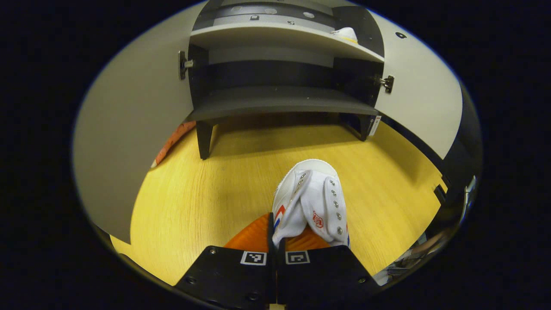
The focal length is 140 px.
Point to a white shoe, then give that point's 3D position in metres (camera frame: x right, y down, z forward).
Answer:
[312,202], at (0.036, 0.050, 0.123)

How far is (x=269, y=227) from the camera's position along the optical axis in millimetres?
109

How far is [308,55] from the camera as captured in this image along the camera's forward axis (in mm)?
370

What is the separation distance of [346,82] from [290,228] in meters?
0.530

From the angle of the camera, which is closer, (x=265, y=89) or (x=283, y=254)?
(x=283, y=254)

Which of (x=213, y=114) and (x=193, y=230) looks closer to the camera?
(x=193, y=230)

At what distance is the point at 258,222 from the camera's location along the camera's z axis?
118 millimetres

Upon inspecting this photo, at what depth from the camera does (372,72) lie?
247 millimetres

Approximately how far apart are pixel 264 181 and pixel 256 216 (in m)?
0.079

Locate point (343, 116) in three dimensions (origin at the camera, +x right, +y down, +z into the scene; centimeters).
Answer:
(26.3, -17.4, 45.7)

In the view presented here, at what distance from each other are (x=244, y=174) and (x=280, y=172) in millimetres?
70

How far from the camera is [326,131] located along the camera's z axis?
418mm

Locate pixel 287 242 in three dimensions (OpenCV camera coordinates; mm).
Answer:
(10, 74, 87)

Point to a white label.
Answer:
(375, 125)

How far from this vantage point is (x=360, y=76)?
300 millimetres

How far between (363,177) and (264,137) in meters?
0.276

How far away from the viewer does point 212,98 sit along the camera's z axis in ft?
0.887

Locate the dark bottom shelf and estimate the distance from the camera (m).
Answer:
[280,101], 0.247 m

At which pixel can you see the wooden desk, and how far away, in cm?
[215, 185], 23.4 cm

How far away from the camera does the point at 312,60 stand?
389 millimetres

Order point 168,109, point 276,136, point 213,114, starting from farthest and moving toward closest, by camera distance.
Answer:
point 276,136 → point 213,114 → point 168,109
